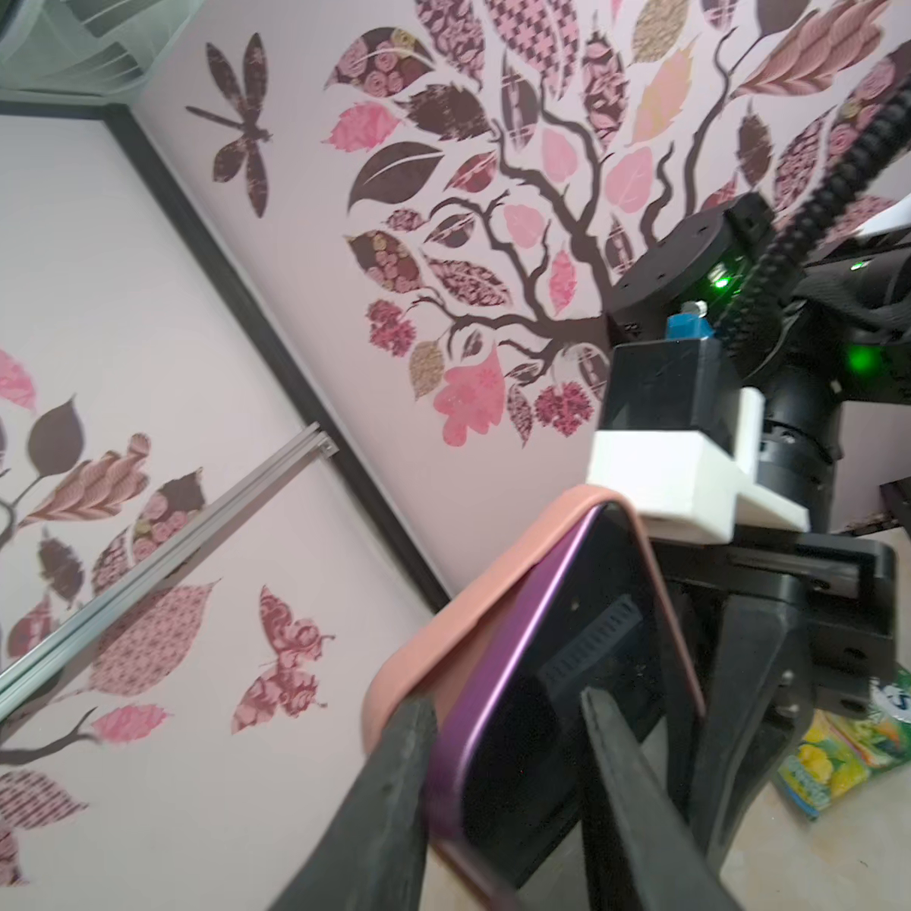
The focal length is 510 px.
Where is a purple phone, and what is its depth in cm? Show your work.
Pixel: (575, 640)
Edge pixels: (436, 842), (656, 569)
Span in the image = √((656 − 436)² + (842 − 569)²) = 351 px
Actual span ≈ 7.0 cm
Depth = focal length × actual span ÷ span in the image = 510 × 7.0 ÷ 351 = 10.2 cm
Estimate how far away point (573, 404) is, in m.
0.741
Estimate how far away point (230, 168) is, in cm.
75.7
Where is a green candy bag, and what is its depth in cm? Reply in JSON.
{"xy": [909, 726], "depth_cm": 41.4}
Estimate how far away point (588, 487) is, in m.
0.116
